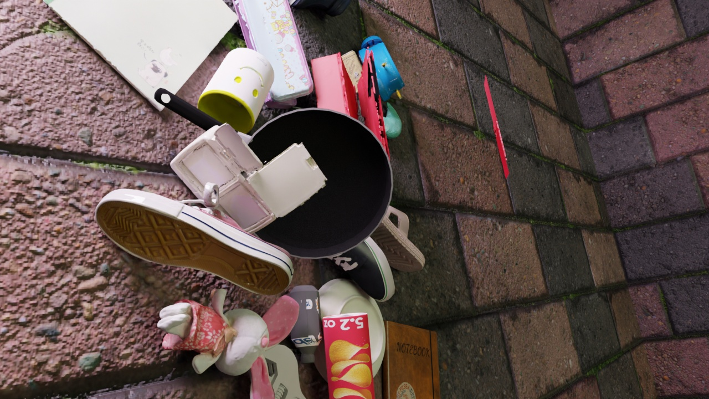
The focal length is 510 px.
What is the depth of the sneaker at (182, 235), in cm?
62.3
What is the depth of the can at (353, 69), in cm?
103.6
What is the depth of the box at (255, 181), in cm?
63.0
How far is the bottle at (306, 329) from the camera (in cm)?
75.0
